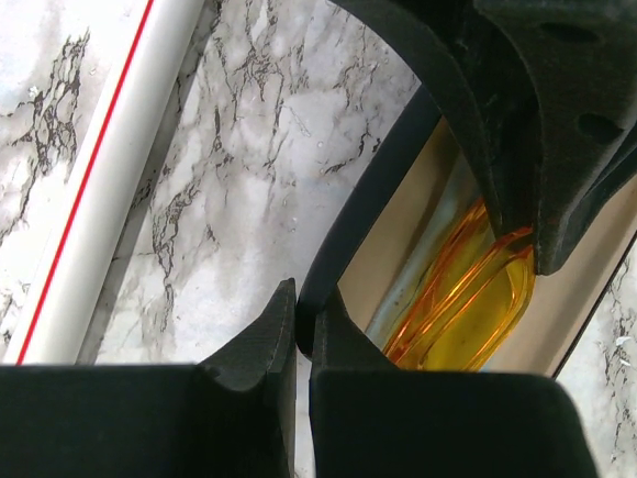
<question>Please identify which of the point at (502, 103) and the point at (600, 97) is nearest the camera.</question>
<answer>It looks like the point at (600, 97) is nearer.</answer>
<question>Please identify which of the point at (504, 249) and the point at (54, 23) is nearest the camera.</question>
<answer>It looks like the point at (504, 249) is nearer.</answer>
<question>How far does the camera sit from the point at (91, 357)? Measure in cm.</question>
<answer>Roughly 19.6 centimeters.</answer>
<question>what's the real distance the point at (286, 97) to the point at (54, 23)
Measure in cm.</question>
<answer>About 11.8 centimeters, straight-line.</answer>
